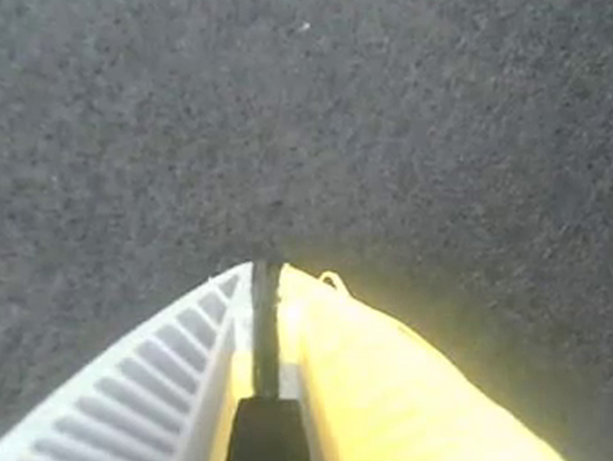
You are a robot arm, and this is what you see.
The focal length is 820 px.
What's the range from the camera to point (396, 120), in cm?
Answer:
About 14.6 cm
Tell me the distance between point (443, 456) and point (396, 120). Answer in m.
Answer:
About 0.072 m
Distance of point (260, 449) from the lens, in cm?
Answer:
About 13.2 cm
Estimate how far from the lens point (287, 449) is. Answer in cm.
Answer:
About 13.3 cm
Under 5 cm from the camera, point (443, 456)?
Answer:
No
